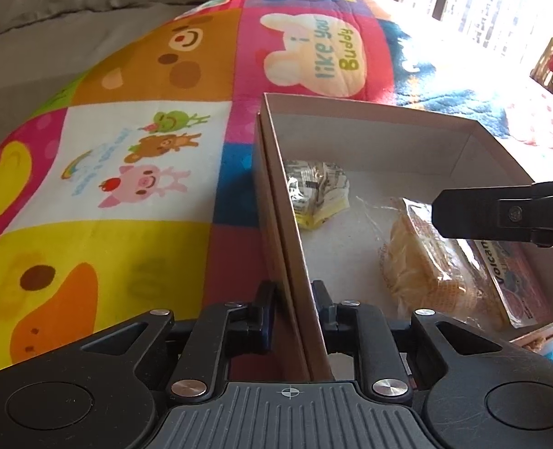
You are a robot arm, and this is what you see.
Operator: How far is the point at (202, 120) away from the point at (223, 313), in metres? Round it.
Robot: 0.28 metres
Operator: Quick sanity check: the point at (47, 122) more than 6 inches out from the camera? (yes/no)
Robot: yes
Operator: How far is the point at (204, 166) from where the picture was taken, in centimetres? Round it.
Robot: 27 centimetres
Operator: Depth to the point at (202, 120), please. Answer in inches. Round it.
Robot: 13 inches
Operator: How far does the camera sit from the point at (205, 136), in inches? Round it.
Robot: 12 inches
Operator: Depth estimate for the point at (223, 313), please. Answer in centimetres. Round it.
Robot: 9 centimetres
